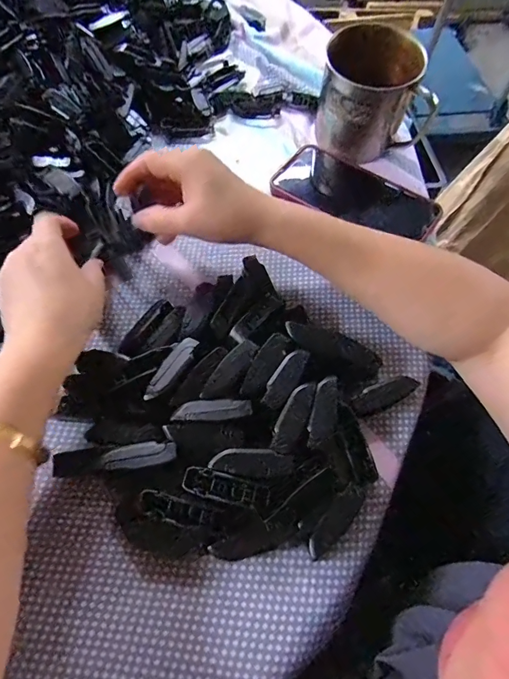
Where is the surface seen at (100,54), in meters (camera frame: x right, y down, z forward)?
(-0.164, -0.303, 0.435)

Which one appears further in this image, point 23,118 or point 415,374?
point 23,118

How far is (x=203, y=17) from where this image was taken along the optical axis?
0.535 metres

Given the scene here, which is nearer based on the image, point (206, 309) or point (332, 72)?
point (206, 309)

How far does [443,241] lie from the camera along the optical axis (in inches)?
40.40

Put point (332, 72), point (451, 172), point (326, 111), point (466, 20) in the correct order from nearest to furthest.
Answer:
point (332, 72) → point (326, 111) → point (451, 172) → point (466, 20)

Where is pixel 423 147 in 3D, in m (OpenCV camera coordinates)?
(0.488, -0.551, 1.177)

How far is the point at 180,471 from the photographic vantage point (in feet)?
0.876

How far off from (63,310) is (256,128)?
1.058 ft

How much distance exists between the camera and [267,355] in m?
0.299

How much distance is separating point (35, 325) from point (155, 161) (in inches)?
5.83

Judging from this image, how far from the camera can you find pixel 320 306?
356 millimetres

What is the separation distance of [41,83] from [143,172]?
19.4 cm

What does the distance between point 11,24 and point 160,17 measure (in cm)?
16.3

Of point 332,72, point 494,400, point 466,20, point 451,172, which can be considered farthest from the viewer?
point 466,20

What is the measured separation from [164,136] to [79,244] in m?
0.187

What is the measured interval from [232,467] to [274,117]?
404 millimetres

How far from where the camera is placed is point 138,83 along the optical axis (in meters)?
0.445

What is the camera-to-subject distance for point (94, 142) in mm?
402

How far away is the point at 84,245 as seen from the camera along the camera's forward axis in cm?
34.2

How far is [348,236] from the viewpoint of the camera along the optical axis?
0.318m

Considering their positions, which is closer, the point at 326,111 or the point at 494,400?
the point at 494,400

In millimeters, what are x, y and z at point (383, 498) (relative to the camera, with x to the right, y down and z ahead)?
(92, 113, 289)
